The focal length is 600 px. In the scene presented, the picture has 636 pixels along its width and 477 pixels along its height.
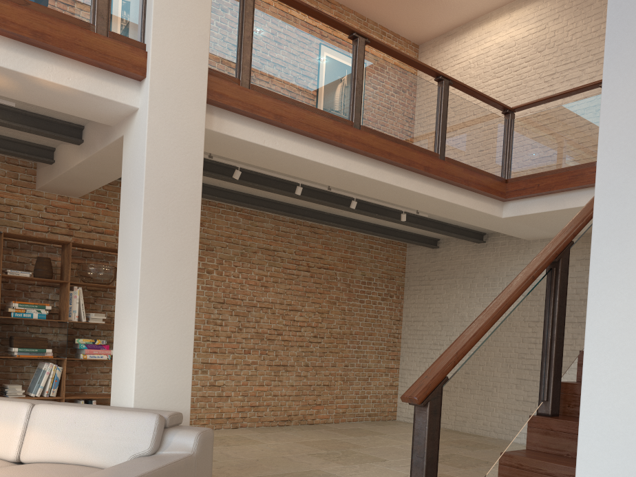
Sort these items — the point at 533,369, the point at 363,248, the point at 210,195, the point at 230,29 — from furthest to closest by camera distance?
the point at 363,248
the point at 210,195
the point at 230,29
the point at 533,369

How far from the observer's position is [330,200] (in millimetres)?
7365

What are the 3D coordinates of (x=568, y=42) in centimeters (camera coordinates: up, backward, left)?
(258, -869, -337)

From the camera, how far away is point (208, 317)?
7926 mm

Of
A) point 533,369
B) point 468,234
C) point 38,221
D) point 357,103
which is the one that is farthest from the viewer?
point 468,234

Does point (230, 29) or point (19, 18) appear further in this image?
point (230, 29)

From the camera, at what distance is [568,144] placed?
267 inches

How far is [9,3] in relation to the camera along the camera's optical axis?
4.06 meters

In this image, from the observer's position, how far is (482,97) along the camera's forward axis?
23.4 feet

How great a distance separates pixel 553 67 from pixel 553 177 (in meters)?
2.73

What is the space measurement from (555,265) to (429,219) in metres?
5.08

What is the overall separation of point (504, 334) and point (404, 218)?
13.9 ft

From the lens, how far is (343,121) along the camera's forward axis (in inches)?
226

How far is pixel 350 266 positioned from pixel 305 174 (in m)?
3.75

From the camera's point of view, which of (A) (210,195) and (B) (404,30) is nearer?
(A) (210,195)

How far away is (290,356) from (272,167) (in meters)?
3.68

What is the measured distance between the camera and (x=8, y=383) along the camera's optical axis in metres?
6.36

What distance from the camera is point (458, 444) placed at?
2.72m

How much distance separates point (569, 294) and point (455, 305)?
6.03 m

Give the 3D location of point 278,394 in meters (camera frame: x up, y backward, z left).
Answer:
(-2.24, -8.47, 0.58)

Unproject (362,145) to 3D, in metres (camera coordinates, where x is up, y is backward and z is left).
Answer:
(0.84, -5.81, -0.41)

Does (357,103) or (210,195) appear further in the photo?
(210,195)

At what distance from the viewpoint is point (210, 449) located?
3776 mm
